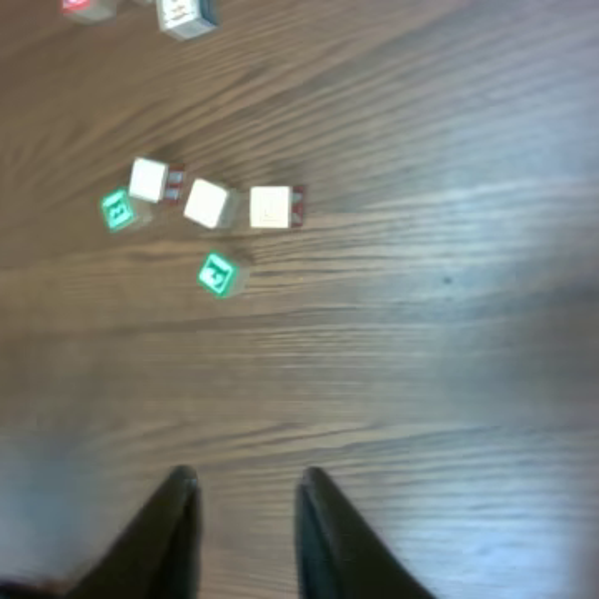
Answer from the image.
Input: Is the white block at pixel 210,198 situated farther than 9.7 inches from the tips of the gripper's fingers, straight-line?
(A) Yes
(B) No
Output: (A)
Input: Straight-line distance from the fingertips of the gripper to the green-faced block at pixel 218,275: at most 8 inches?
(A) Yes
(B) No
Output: (B)
